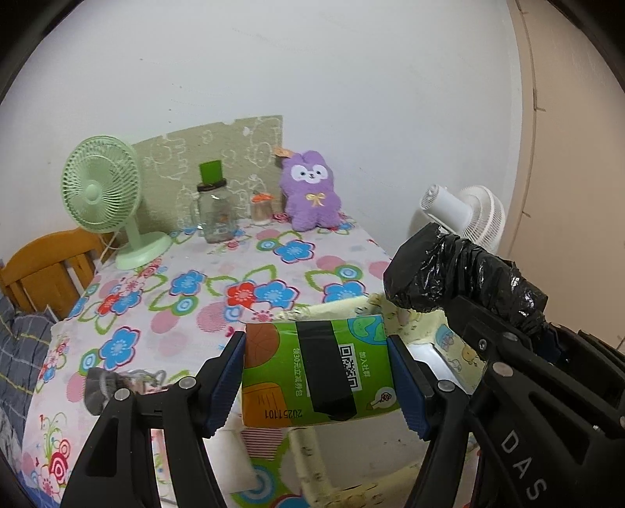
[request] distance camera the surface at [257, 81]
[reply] 45.7 centimeters
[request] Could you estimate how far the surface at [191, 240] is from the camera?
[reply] 55.0 centimeters
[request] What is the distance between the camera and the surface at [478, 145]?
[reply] 69.0 centimeters
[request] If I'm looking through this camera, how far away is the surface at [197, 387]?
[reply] 6.8 centimeters
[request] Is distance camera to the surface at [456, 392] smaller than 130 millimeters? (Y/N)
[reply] Y
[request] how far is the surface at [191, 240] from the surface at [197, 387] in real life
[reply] 56.7 centimeters
